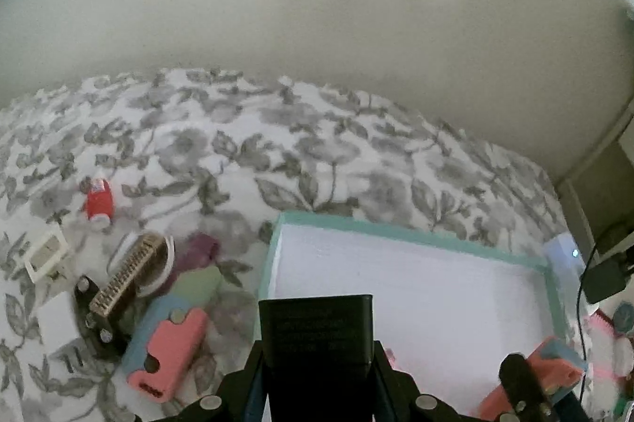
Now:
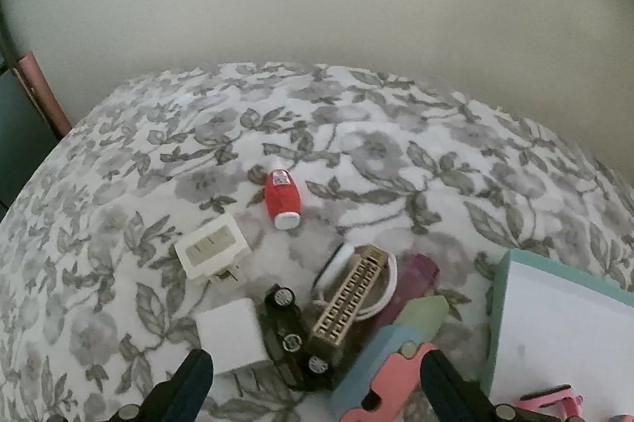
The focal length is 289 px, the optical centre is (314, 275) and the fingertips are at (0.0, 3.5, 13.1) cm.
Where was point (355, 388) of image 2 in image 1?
[135, 353]
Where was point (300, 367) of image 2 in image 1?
[96, 339]
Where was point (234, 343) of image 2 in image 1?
[58, 328]
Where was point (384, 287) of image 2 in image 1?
[164, 265]
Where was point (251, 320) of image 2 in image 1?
[69, 308]
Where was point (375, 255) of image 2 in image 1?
[151, 239]
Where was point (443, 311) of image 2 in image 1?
[216, 279]
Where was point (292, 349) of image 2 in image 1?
[90, 325]
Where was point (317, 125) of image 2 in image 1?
[140, 131]
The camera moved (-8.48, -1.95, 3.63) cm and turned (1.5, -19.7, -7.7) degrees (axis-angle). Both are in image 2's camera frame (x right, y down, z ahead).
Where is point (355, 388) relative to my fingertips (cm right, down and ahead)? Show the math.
In image 1: (135, 353)
Lens distortion: too large to triangulate
Estimated depth: about 14.8 cm
Right of the camera: about 2.2 cm
Down from the camera: about 6.2 cm
Offset = (right, down, depth) - fingertips = (2.2, 6.2, 14.8) - (0.0, 3.5, 13.1) = (2.2, 2.7, 1.7) cm
Between the fingers? no
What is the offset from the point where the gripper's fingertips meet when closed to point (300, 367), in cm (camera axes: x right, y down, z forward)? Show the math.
In image 1: (96, 339)
Lens distortion: too large to triangulate
Estimated depth: about 15.4 cm
Right of the camera: about -0.8 cm
Down from the camera: about 5.1 cm
Offset = (right, down, depth) - fingertips = (-0.8, 5.1, 15.4) - (0.0, 3.5, 13.1) = (-0.8, 1.6, 2.3) cm
Between the fingers? no
